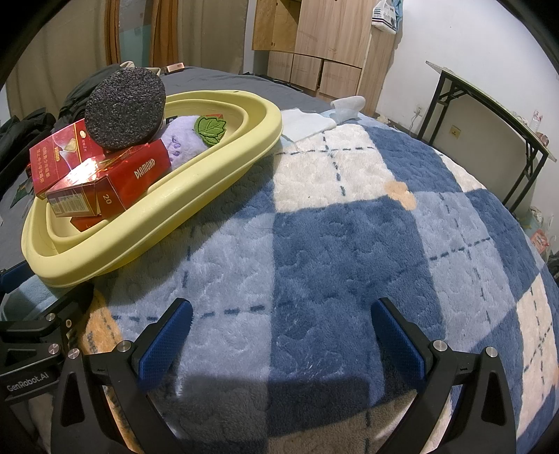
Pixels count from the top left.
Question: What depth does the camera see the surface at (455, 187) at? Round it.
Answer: 17 cm

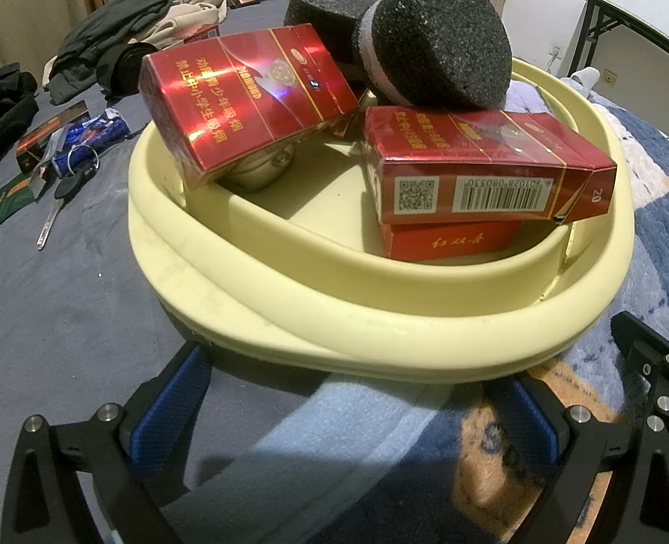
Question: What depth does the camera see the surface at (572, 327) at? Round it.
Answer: 7 cm

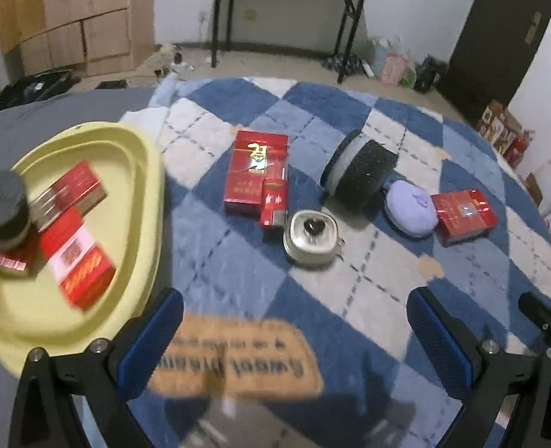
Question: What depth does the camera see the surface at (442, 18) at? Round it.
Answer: 136 cm

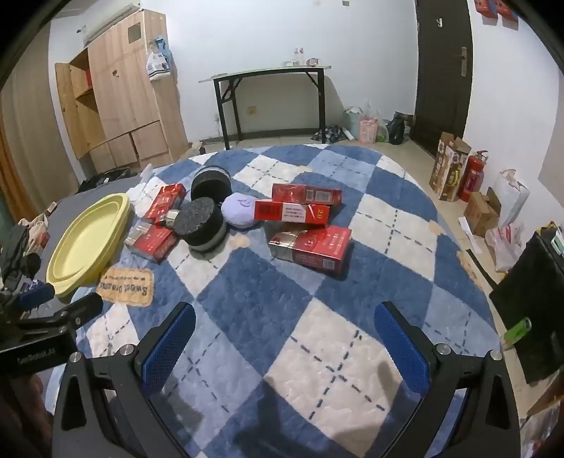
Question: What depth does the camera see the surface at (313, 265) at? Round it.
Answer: 26 cm

